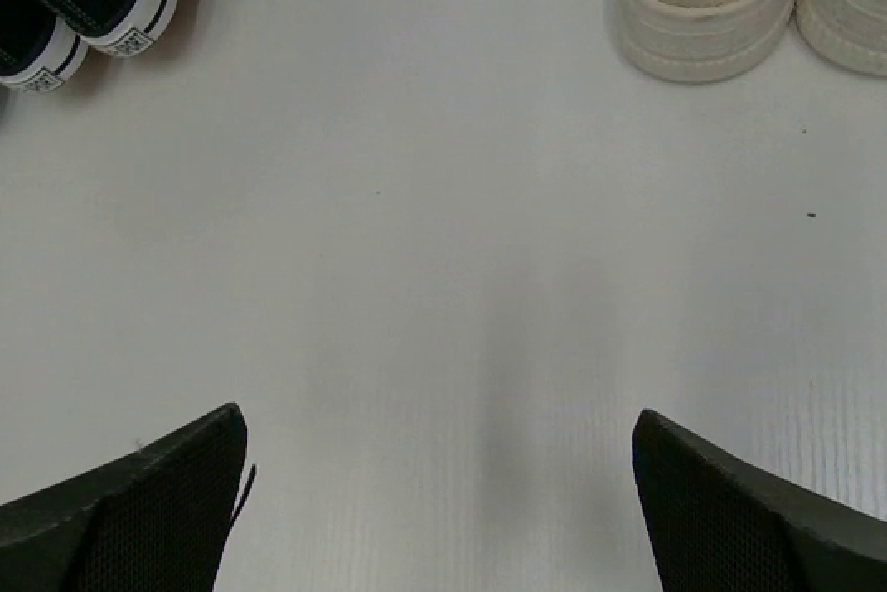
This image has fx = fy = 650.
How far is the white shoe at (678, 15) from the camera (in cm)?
28.2
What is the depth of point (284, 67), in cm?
38.3
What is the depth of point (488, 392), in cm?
31.5
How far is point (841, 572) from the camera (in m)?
0.071
